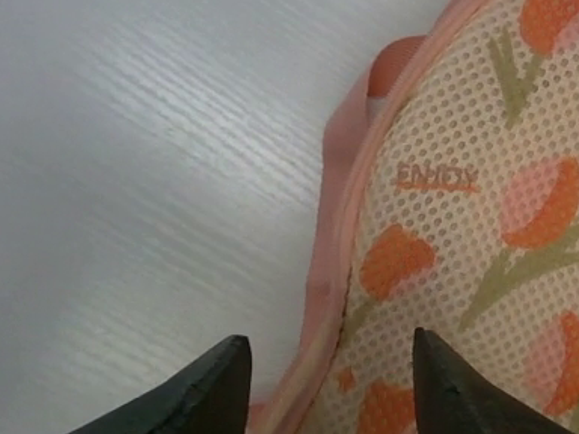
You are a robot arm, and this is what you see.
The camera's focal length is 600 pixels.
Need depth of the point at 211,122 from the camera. roughly 20.8 centimeters
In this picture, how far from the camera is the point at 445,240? roughly 16.3 centimeters
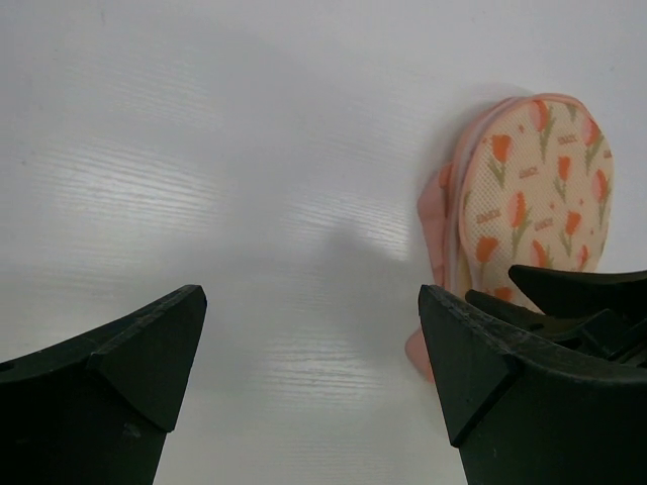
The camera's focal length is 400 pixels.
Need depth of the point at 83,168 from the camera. roughly 25.1 centimeters
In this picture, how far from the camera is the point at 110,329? roughly 9.9 centimeters
